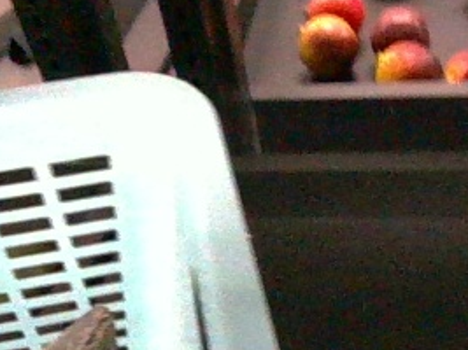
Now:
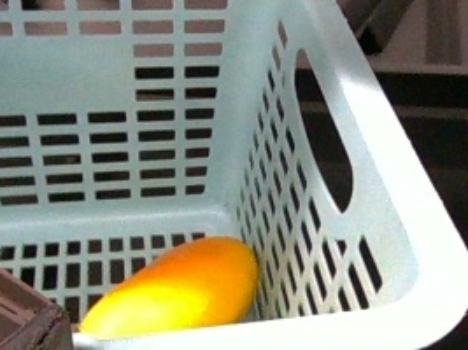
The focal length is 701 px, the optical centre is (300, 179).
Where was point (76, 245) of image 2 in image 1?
out of view
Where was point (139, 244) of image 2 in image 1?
out of view
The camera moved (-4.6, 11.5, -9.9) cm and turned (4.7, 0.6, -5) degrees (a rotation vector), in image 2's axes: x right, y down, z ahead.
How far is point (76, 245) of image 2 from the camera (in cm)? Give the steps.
Match in image 1: out of view, so can't triangulate
Depth by eye ≈ 46.7 cm
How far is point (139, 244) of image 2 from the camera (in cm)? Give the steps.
Match in image 1: out of view, so can't triangulate
Depth by eye ≈ 47.2 cm
